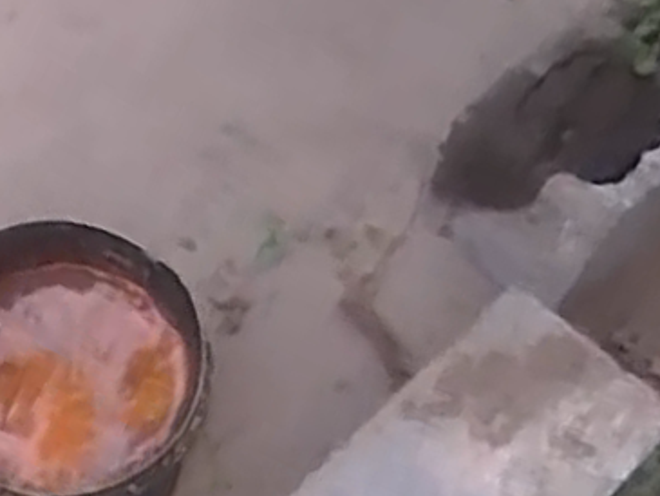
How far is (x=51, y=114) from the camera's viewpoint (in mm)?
1366

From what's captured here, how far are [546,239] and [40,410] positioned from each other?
530 millimetres

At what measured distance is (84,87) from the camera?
140.6 centimetres

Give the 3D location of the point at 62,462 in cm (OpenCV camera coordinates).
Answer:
(-22.3, 17.9, 96.7)

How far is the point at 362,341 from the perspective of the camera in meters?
1.280

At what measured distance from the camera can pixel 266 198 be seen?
4.454ft

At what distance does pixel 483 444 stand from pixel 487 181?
0.906 feet

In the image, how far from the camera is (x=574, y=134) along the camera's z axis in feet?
3.937

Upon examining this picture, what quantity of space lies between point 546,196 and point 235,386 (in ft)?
1.179

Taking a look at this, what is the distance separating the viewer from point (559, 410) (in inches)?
41.17

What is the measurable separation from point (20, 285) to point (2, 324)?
46 mm

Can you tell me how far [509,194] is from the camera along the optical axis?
1.167 m

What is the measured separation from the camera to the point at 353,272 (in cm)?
132.8

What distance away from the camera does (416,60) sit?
142.7cm

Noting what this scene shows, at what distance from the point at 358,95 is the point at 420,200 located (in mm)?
153

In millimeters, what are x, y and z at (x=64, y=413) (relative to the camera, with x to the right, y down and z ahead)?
(-225, 140, 984)

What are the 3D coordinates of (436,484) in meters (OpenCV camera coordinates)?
(0.087, 0.197, 1.002)
